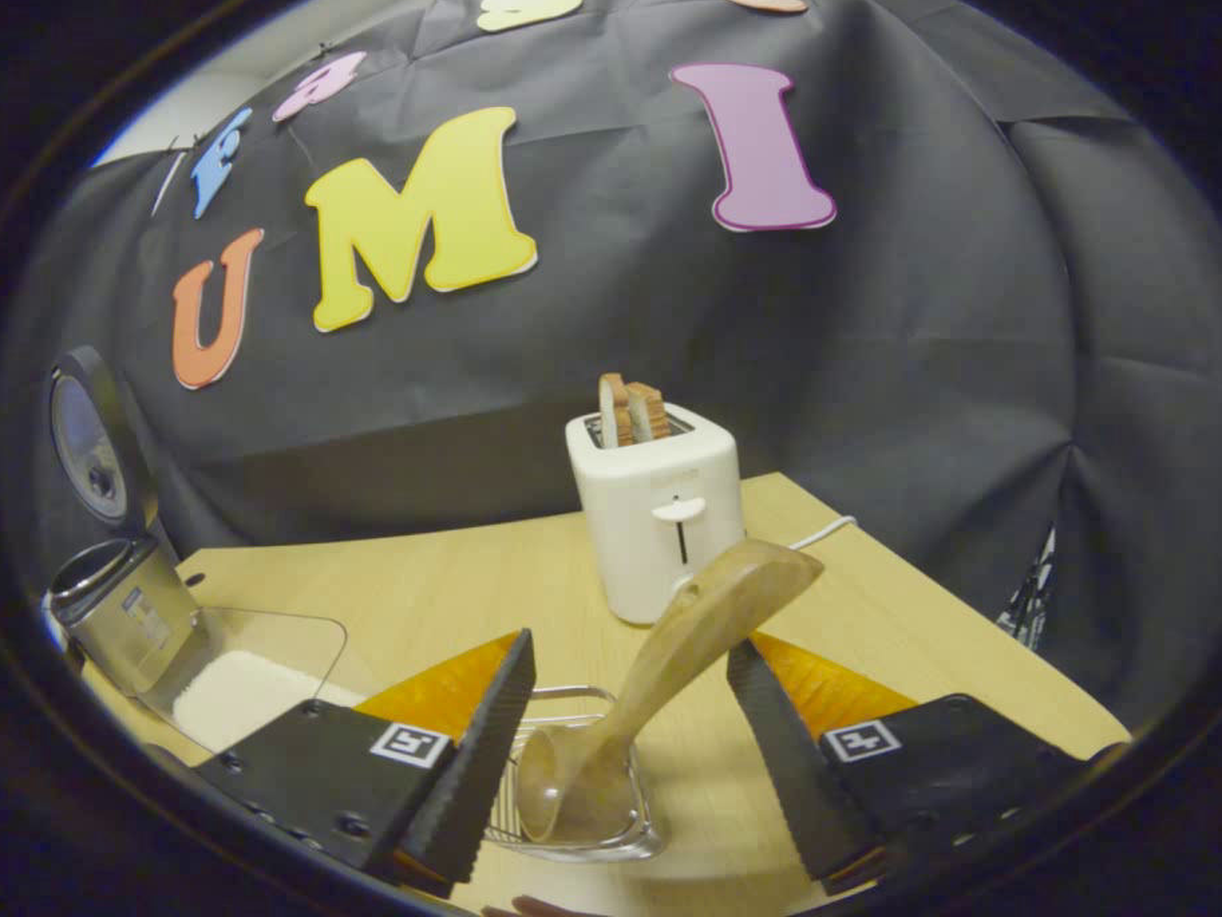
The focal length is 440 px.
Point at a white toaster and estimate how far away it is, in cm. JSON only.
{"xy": [655, 502], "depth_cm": 30.9}
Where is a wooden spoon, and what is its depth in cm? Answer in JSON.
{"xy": [697, 623], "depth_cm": 10.8}
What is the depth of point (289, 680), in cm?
25.9
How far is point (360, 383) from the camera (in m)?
0.510
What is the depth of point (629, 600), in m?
0.342
